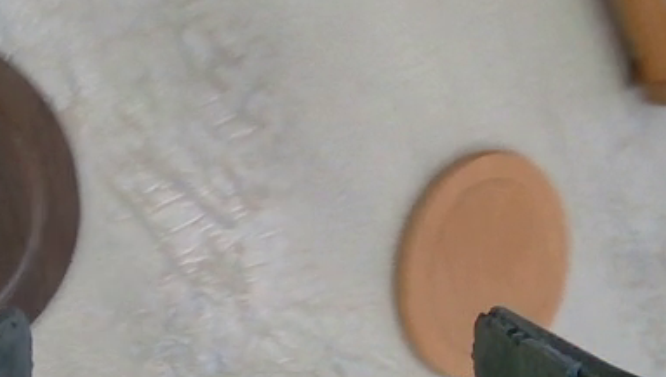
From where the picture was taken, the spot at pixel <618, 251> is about 35.5 centimetres away.
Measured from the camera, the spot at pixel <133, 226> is 21.6 centimetres away.
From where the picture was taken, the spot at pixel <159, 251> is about 22.2 centimetres away.
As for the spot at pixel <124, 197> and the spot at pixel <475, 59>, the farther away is the spot at pixel <475, 59>.
